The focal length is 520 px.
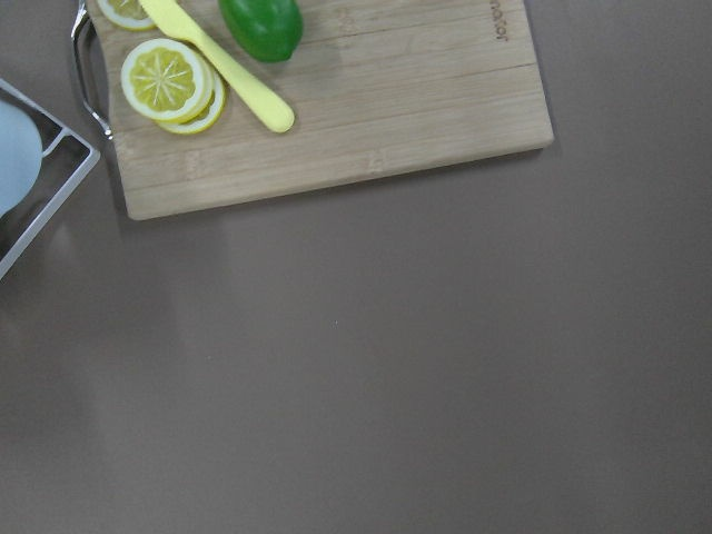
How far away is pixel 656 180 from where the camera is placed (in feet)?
1.408

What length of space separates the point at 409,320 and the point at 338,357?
62mm

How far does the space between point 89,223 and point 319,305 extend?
0.185 metres

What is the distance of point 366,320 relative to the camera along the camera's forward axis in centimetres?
40.1

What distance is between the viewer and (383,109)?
15.80 inches

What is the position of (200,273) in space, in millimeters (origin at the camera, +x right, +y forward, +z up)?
(-119, 394, -2)

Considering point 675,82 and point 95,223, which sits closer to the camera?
point 95,223

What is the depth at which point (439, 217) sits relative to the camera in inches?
16.22

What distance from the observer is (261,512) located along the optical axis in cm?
38.4

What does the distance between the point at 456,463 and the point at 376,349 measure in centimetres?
10.7

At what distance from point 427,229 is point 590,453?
21.8cm

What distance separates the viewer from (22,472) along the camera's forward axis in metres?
0.372

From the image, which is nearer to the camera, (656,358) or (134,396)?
(134,396)

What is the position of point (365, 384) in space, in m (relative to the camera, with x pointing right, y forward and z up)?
(0.007, 0.397, -0.088)

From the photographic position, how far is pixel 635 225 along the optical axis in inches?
16.72

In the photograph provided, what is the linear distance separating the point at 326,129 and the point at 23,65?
9.39 inches

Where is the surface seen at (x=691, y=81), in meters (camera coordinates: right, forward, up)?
(0.285, 0.438, 0.160)

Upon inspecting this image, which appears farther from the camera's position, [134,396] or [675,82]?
[675,82]

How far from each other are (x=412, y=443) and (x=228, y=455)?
139 millimetres

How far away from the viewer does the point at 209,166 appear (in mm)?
388

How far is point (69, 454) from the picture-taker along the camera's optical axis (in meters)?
0.376
